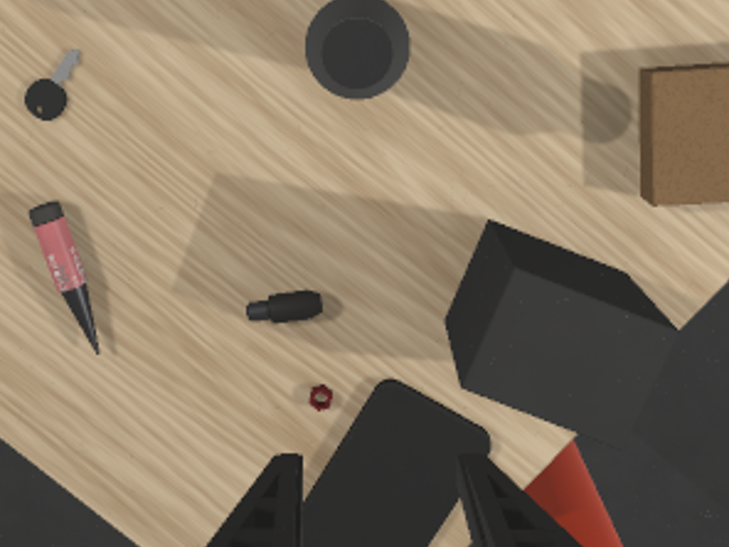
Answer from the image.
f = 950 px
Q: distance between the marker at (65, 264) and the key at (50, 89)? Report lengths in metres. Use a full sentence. The marker at (65, 264) and the key at (50, 89) are 0.101 m apart.
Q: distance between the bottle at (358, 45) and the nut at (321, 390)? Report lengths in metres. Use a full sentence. The bottle at (358, 45) and the nut at (321, 390) are 0.246 m apart.
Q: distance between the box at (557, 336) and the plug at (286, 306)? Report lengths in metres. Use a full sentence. The box at (557, 336) and the plug at (286, 306) are 0.158 m apart.
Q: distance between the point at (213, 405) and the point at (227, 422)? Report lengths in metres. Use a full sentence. The point at (213, 405) and the point at (227, 422) are 0.014 m apart.
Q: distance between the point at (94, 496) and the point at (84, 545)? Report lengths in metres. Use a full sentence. The point at (94, 496) and the point at (84, 545) are 1.169 m apart.
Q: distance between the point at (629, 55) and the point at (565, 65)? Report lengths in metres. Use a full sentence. The point at (629, 55) and the point at (565, 65) are 0.035 m apart.
